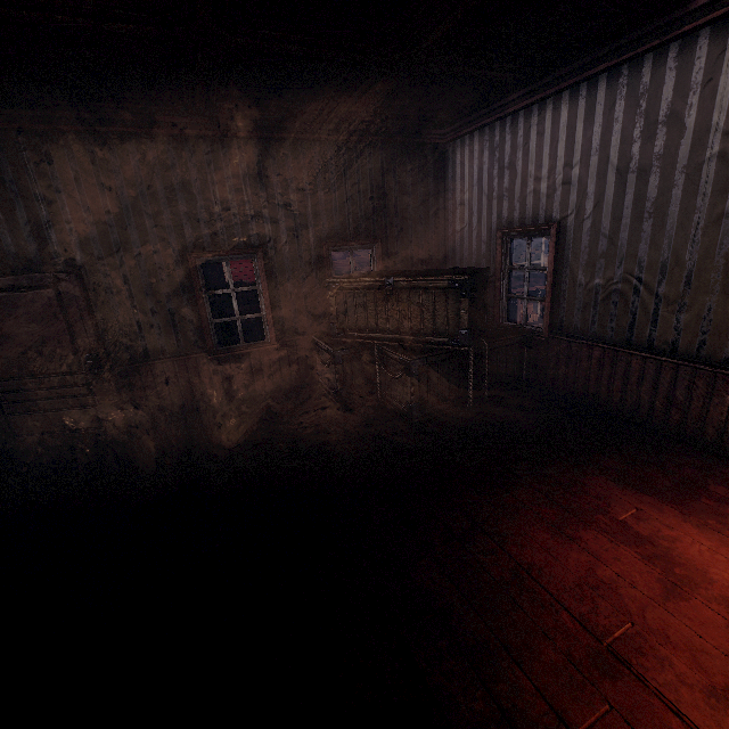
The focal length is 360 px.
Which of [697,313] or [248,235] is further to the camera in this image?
[248,235]

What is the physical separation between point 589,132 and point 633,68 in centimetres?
61

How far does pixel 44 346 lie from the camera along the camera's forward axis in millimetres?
4434

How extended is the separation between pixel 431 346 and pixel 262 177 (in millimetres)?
3493

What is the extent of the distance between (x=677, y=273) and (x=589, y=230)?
1.08 metres

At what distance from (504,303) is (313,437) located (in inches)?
144

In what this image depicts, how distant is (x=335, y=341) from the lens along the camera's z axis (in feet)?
17.7

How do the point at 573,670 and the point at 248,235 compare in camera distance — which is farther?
the point at 248,235

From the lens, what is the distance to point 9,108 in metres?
4.04

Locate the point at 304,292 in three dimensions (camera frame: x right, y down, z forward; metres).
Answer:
(-0.98, -1.19, 6.00)

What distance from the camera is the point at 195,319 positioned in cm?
543

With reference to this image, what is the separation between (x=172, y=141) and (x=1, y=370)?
11.8 feet

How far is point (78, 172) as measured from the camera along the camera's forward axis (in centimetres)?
448

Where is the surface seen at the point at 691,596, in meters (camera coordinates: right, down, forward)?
(2.03, 1.44, 2.26)

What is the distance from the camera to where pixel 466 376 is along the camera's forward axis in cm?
489

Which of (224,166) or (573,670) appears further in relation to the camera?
(224,166)

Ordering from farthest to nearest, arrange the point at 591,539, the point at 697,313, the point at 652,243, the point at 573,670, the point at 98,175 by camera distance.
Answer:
the point at 98,175 > the point at 652,243 > the point at 697,313 > the point at 591,539 > the point at 573,670

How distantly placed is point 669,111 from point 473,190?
9.09 feet

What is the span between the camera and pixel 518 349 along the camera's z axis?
5164 millimetres

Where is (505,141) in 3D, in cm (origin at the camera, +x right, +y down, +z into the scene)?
(201, -317, 520)

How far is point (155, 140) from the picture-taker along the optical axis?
15.4 feet

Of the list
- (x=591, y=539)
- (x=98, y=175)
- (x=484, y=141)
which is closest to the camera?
(x=591, y=539)

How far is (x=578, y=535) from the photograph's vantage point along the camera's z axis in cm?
277
